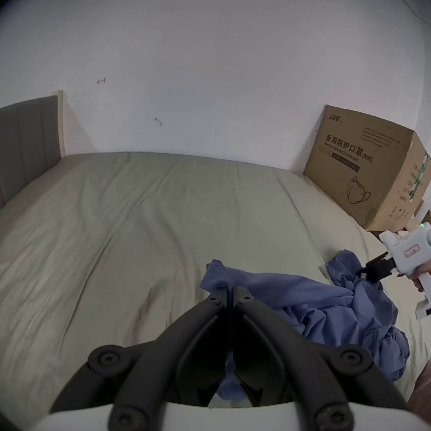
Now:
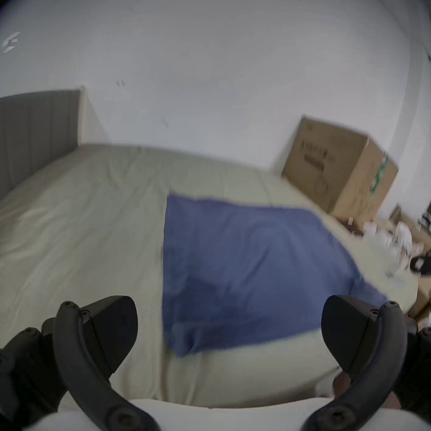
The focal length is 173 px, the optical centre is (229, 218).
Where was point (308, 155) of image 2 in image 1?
[336, 152]
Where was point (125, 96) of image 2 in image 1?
[108, 95]
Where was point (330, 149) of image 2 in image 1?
[365, 145]
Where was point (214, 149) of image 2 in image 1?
[222, 149]
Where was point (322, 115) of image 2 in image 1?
[346, 103]
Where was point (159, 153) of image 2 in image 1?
[152, 160]
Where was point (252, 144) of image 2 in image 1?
[268, 140]
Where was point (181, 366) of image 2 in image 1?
out of view
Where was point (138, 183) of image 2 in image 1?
[114, 215]
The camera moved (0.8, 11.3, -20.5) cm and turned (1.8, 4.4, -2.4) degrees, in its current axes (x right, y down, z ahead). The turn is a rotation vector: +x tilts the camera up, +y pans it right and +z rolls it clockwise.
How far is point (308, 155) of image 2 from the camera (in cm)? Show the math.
Match in image 1: (336, 152)
Lens distortion: too large to triangulate
Estimated depth ≈ 105.5 cm
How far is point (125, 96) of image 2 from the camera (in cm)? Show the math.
Match in image 1: (108, 95)
Lens distortion: too large to triangulate
Estimated depth ≈ 74.7 cm
